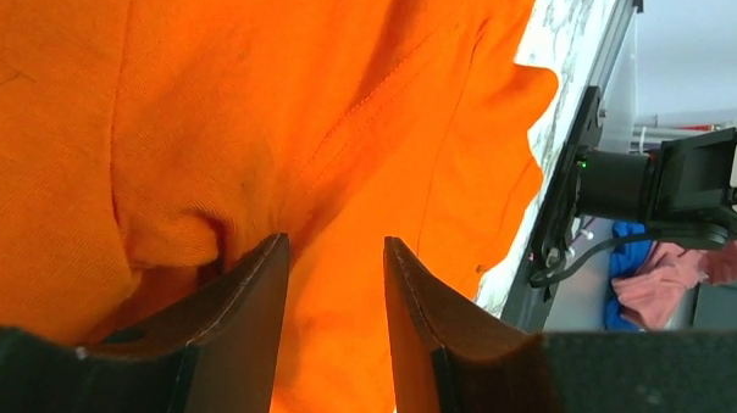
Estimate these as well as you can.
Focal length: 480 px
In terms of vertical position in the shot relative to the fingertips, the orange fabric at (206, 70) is further up.
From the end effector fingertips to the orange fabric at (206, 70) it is 2.5 inches.
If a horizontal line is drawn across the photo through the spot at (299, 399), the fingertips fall above it.
